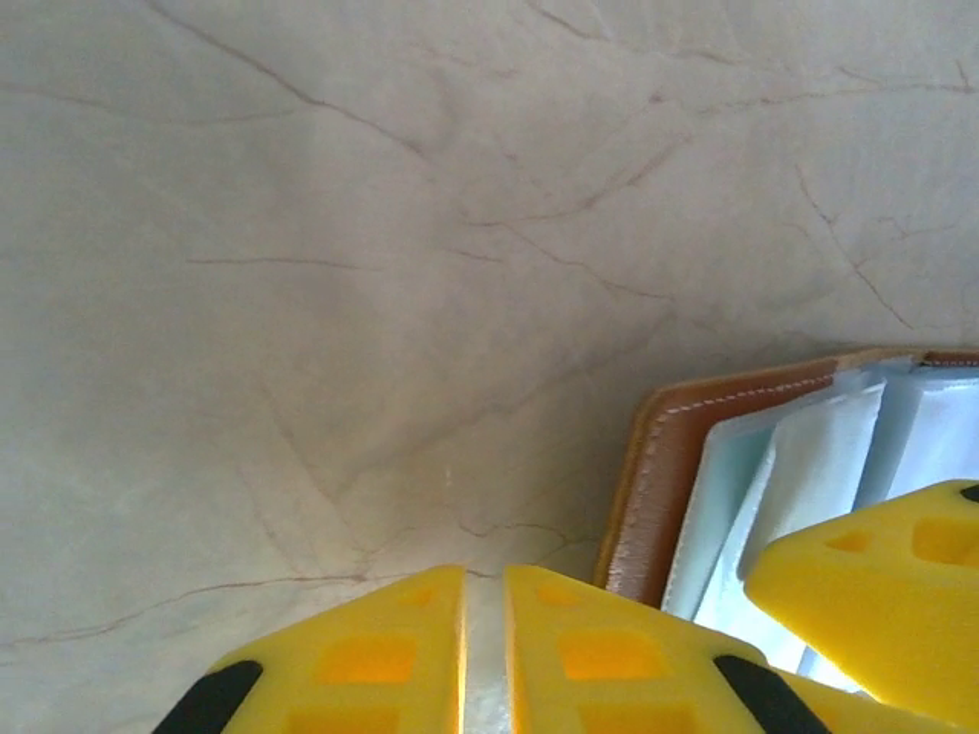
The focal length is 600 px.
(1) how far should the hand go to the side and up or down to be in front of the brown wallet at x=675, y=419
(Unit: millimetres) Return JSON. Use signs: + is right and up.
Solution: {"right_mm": 30, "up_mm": 23}
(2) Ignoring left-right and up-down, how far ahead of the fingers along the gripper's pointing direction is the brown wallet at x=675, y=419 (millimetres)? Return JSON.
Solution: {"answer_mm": 15}
